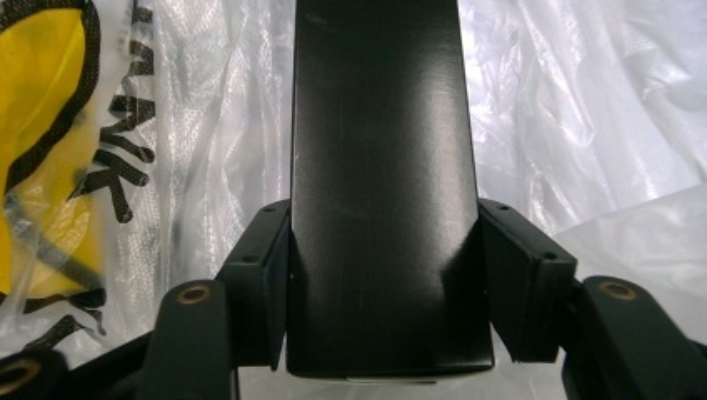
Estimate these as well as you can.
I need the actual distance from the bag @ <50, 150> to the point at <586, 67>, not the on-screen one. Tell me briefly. Close to 218 millimeters.
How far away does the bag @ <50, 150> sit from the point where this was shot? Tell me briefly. 116 millimeters from the camera.
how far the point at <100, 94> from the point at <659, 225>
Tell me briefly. Around 244 millimeters.
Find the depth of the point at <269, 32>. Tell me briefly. I'd say 153 millimeters.
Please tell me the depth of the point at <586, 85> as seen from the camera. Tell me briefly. It's about 169 millimeters away.
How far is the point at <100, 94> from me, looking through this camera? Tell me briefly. Roughly 131 millimeters.
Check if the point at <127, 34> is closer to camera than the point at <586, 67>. Yes
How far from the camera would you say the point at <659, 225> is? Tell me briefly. Depth: 168 millimeters.
